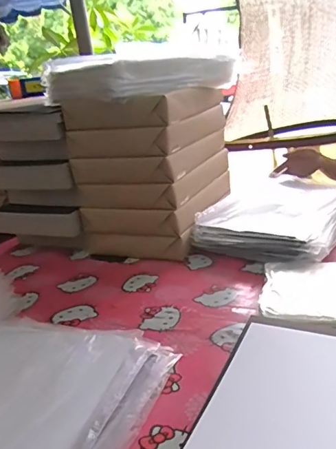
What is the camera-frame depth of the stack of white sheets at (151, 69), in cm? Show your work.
Edges: (41, 79), (238, 56)
Actual size across the line of sight ≈ 48.2 cm
Size in pixels = sqrt((238 - 41)^2 + (79 - 56)^2) = 198 px
Focal length ≈ 440 px
Depth = focal length * actual size / size in pixels = 440 * 48.2 / 198 = 107.1 cm
